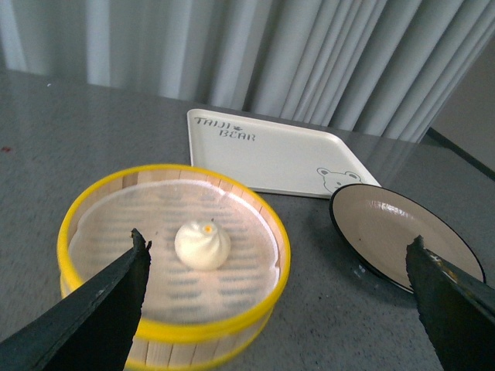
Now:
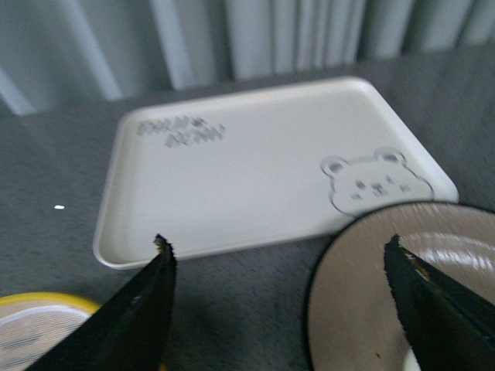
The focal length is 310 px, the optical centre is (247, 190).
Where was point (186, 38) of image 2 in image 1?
[238, 76]
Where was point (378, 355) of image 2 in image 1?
[360, 239]
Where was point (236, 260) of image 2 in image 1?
[278, 197]
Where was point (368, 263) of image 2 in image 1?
[353, 205]
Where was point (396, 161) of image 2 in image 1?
[356, 178]
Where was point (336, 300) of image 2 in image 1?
[341, 212]
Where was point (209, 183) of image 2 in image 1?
[253, 160]
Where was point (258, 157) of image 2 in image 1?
[279, 156]
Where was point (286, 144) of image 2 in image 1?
[294, 154]
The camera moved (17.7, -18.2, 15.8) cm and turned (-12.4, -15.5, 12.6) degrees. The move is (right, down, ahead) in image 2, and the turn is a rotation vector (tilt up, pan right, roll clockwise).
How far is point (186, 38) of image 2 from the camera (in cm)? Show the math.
In image 1: (238, 76)
Lens distortion: small
Without the rotation = (238, 76) rotated by (12.4, 15.5, -12.6) degrees = (290, -15)
Disparity in x = 290 - 186 = 104 px
Pixels from centre = 290 - 247 = 43 px
Depth = (focal length * move right - pixels from centre * move ahead) / disparity = (310 * 17.7 - 43 * 15.8) / 104 = (5487 - 679.4) / 104 = 4807.6 / 104 = 46.2 cm
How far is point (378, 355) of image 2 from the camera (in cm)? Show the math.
In image 1: (360, 239)
Lens distortion: small
Without the rotation = (360, 239) rotated by (12.4, 15.5, -12.6) degrees = (469, 134)
Disparity in y = 134 - 355 = -221 px
Pixels from centre = 134 - 190 = -56 px
Depth = (focal length * move down - pixels from centre * move ahead) / disparity = (310 * (-18.2) - (-56) * 15.8) / (-221) = (-5642 - (-884.8)) / (-221) = -4757.2 / (-221) = 21.5 cm
